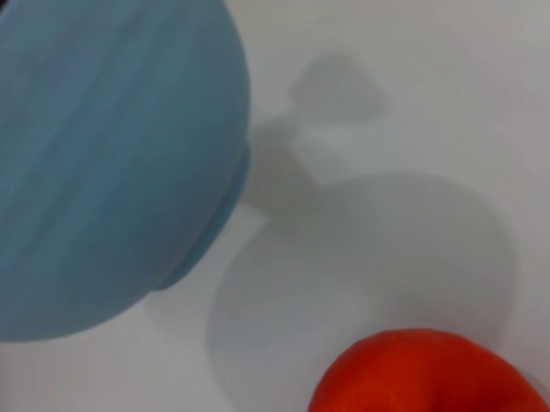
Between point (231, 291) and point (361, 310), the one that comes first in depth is point (361, 310).
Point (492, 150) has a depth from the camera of 26 centimetres.
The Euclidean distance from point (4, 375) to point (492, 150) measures 29 centimetres.
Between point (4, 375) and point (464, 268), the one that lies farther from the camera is point (4, 375).
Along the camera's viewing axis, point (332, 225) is 27 centimetres out.
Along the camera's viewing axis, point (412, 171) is 27 centimetres out.
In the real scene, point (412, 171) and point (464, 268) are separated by 7 centimetres, point to point.
